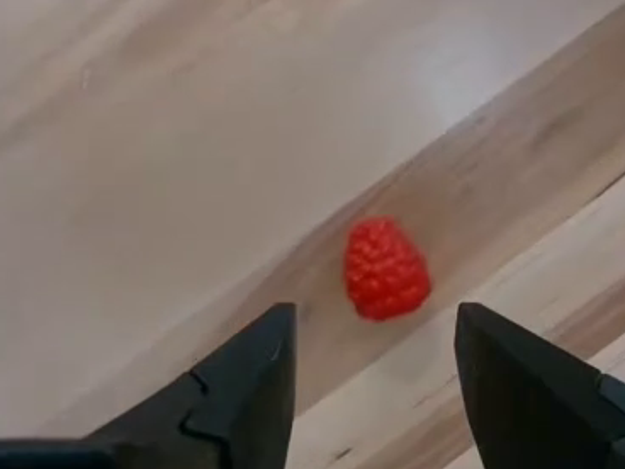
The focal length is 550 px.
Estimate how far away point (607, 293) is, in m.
0.178
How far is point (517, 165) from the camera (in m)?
0.166
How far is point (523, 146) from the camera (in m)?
0.165
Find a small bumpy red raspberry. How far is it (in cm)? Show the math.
Location: (388, 281)
Edges: (369, 220), (397, 314)
Size in pixels = √((397 - 369)² + (314 - 220)²) = 98 px
Physical size ≈ 2.7 cm
Distance = focal length × physical size / size in pixels = 550 × 2.7 / 98 = 15.2 cm
